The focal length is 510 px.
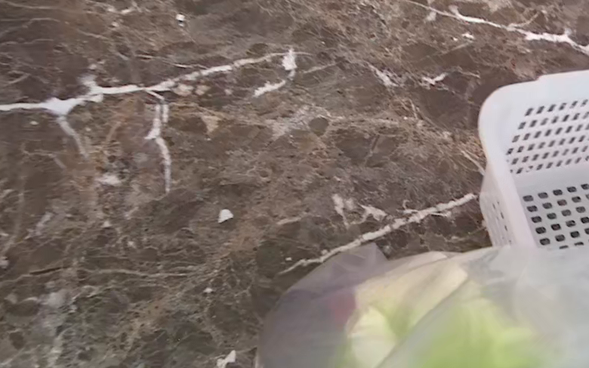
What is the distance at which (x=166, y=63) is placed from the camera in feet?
1.46

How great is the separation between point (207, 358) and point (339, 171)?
15.7 cm

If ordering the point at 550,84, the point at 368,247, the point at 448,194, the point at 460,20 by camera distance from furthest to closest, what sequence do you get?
1. the point at 460,20
2. the point at 448,194
3. the point at 368,247
4. the point at 550,84

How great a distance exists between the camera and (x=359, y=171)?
0.42m

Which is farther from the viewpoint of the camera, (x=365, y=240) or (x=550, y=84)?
(x=365, y=240)

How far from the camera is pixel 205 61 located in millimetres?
449

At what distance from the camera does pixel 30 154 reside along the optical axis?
1.341 feet

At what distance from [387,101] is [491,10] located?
0.556 ft

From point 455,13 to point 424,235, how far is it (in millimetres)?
232

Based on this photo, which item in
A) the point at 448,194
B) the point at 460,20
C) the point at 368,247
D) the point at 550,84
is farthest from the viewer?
the point at 460,20

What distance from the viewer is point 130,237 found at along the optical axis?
1.276 ft

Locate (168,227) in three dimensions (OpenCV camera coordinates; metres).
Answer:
(-0.083, 0.028, 0.393)

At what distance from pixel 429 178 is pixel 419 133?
0.04m

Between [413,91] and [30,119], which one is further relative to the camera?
[413,91]

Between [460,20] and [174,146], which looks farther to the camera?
[460,20]

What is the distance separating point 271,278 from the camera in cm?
38.2

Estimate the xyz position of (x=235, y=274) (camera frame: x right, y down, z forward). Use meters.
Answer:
(-0.036, 0.059, 0.382)

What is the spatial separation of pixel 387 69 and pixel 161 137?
0.651 feet

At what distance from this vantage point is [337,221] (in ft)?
1.31

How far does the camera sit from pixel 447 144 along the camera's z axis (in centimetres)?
43.3

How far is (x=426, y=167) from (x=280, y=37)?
170mm

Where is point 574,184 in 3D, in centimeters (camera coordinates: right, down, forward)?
(25.5, 0.1, 42.0)

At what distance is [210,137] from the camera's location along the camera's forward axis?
1.384 ft
